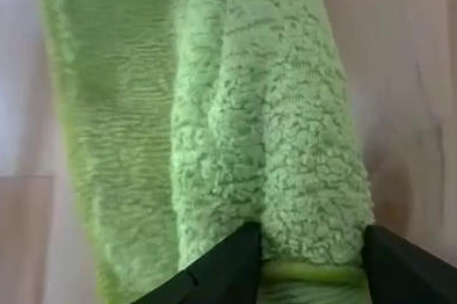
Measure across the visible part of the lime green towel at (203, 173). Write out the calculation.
True size ≈ 8.1 cm
Edge pixels: (77, 196), (355, 146)
Size in pixels = √((355 − 77)² + (196 − 146)²) = 282 px
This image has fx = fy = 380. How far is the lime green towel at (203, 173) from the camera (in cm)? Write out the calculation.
Distance = focal length × true size ÷ size in pixels = 380 × 8.1 ÷ 282 = 10.9 cm
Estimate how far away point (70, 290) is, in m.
0.108
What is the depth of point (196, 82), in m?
0.105
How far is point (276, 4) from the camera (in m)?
0.100
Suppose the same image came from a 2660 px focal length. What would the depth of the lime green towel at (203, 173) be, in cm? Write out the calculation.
Distance = focal length × true size ÷ size in pixels = 2660 × 8.1 ÷ 282 = 76.4 cm
